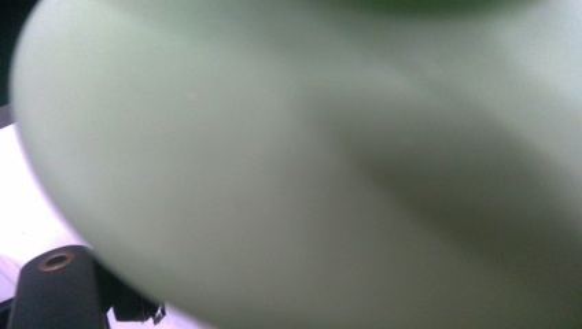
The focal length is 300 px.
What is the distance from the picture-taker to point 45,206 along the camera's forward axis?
0.978ft

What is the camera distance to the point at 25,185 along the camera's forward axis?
1.017 feet

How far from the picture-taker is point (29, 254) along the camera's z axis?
0.884 ft

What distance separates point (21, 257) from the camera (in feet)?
0.880

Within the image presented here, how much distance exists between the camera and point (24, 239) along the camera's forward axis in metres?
0.278

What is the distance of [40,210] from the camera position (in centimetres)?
29.5
